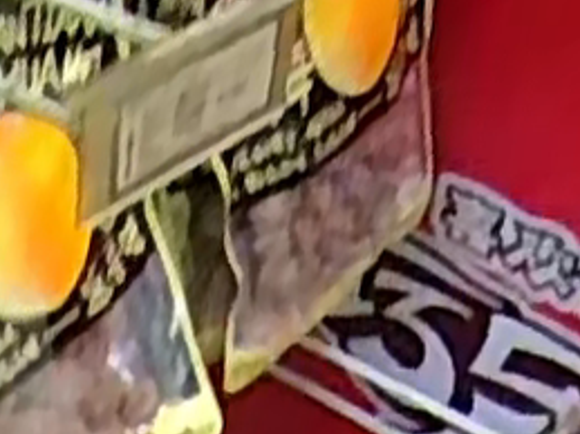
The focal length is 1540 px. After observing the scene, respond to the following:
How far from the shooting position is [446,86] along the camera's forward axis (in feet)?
2.75

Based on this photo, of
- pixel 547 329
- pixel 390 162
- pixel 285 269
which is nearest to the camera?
pixel 285 269

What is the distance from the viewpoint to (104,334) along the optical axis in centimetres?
60.8

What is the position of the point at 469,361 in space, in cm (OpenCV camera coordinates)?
(10.7, 8.7, 93.7)

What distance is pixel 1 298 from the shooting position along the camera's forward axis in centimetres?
54.7

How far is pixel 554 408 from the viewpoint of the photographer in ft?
2.99

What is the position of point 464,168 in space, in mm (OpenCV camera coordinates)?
(98, -27, 889)

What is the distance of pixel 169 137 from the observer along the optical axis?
0.42 m

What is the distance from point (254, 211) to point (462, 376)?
1.028 feet

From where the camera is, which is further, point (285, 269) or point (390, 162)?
point (390, 162)

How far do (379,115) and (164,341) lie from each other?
159mm

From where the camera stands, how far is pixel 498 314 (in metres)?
0.91

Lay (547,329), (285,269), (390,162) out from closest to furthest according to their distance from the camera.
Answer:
1. (285,269)
2. (390,162)
3. (547,329)

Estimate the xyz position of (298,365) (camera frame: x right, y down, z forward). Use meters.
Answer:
(0.005, 0.081, 0.840)

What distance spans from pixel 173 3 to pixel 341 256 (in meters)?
0.19

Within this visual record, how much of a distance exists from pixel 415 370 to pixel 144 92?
61.3 centimetres

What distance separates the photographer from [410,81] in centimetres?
76.4

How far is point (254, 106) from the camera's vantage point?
447 millimetres

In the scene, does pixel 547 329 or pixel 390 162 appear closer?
pixel 390 162

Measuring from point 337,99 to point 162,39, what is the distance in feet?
0.91

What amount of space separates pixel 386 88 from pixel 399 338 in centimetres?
29.1

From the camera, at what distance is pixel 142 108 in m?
0.40
